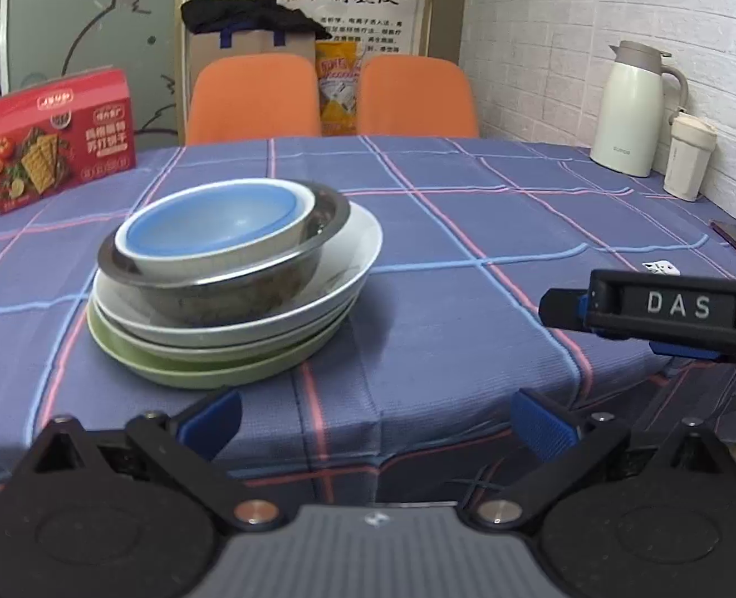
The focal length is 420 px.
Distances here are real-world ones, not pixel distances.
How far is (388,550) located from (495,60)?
1441 millimetres

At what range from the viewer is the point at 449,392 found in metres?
0.201

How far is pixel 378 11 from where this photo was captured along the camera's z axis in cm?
125.5

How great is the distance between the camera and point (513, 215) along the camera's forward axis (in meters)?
0.402

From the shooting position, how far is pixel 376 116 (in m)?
1.045

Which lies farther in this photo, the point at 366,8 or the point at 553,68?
the point at 366,8

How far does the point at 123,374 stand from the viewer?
0.193 m

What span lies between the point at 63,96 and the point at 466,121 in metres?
1.025

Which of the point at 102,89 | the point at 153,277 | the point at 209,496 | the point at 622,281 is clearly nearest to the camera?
the point at 209,496

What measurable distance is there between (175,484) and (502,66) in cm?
140.1

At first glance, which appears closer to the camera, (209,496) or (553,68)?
(209,496)

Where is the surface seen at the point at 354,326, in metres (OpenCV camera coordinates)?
(-0.008, 0.016, 0.241)

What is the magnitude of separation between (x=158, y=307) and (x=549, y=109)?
110.9 centimetres

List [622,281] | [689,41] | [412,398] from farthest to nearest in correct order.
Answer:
[689,41], [412,398], [622,281]

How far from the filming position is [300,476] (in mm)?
183

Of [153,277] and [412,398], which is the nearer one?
[153,277]

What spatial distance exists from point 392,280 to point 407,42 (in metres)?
1.439

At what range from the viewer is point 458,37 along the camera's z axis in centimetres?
135.7

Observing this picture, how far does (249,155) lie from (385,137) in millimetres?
238

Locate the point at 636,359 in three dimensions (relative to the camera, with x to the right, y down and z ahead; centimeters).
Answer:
(17.2, 4.0, 22.4)

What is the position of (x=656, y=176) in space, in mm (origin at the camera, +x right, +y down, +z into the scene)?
(560, -238, 640)

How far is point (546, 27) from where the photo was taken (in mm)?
880

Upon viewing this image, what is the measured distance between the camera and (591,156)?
0.679 m
